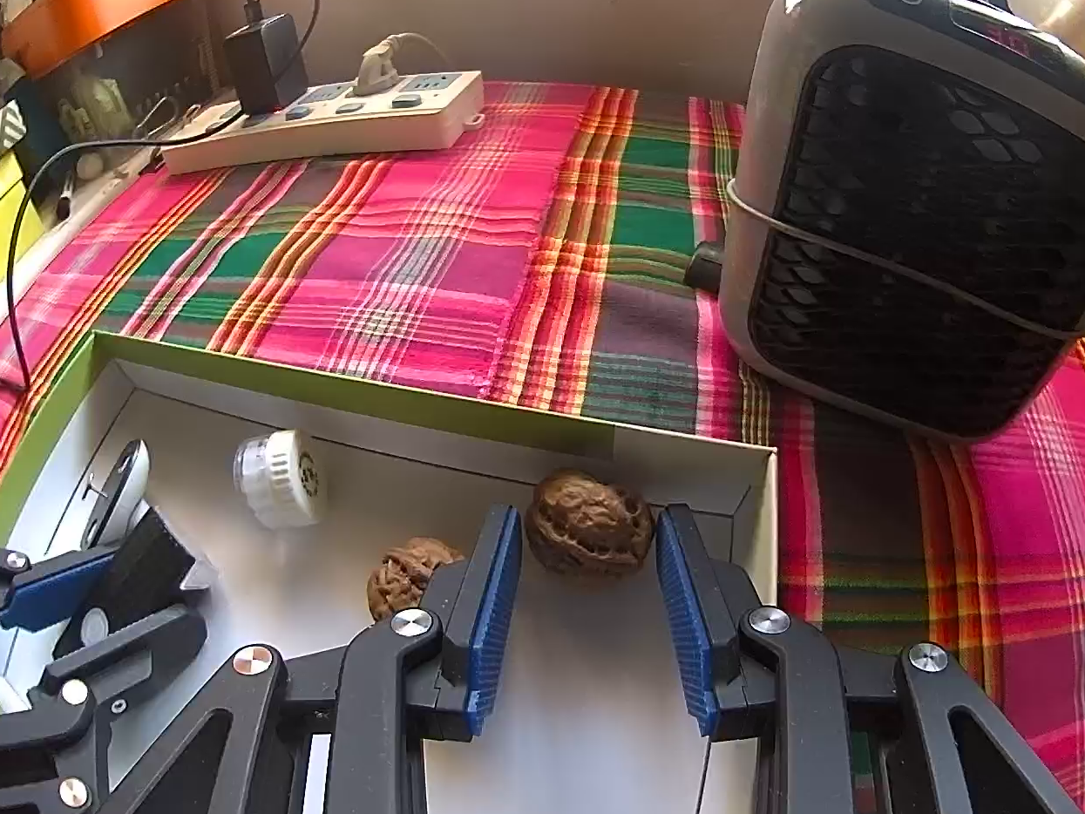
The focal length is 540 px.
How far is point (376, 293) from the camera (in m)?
0.20
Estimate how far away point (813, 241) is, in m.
0.12
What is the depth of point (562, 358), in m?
0.18
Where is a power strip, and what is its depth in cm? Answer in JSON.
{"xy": [424, 112], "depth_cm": 26.1}
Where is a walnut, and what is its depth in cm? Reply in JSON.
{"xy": [589, 530], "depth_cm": 11.1}
